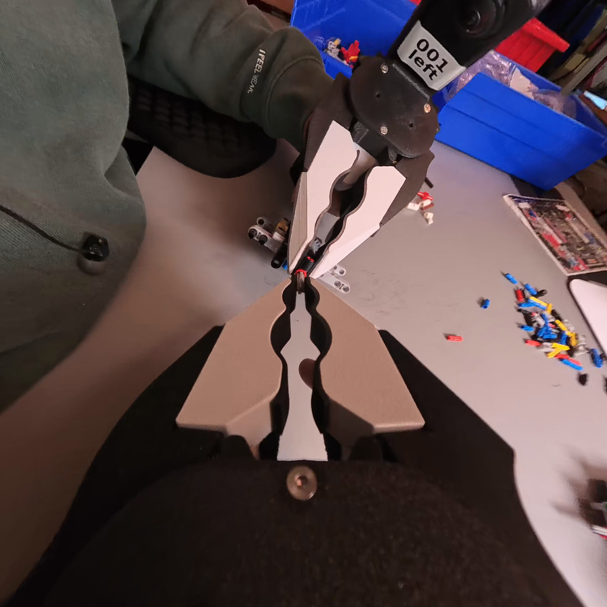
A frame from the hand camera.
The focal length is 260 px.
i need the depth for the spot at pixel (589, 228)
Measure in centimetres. 48.4 cm
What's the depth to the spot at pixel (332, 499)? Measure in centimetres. 4.7 cm
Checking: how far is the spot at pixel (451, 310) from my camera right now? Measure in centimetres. 27.0 cm
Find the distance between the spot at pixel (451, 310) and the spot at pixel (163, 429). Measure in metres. 0.282 m
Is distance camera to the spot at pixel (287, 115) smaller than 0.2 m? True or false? false
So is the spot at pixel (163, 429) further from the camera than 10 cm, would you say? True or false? false
